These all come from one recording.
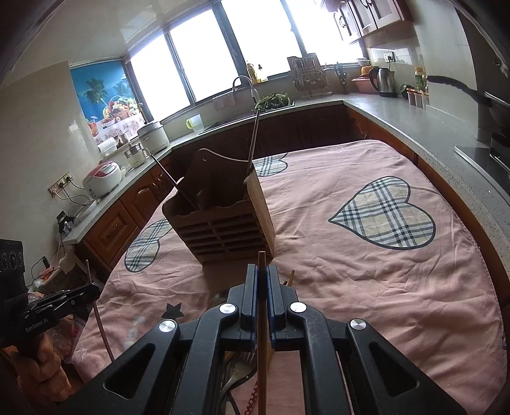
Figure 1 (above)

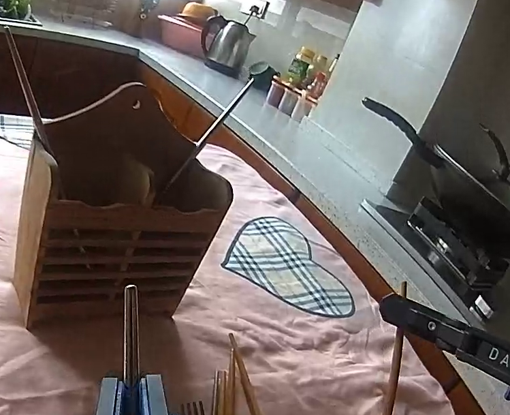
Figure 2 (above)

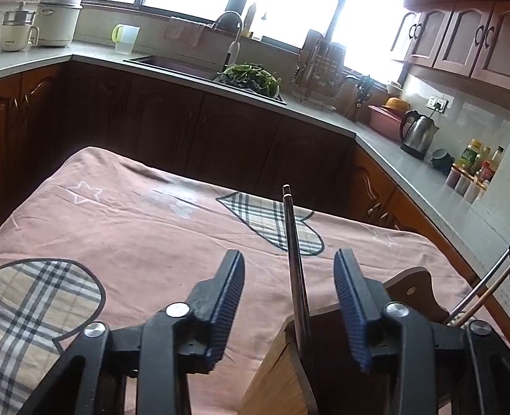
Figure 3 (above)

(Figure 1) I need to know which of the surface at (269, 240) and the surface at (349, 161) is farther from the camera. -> The surface at (349, 161).
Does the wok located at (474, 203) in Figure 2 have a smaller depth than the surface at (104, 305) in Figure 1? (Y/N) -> N.
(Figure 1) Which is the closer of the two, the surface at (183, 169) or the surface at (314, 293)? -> The surface at (314, 293).
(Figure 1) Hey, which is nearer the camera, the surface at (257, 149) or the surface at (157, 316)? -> The surface at (157, 316).
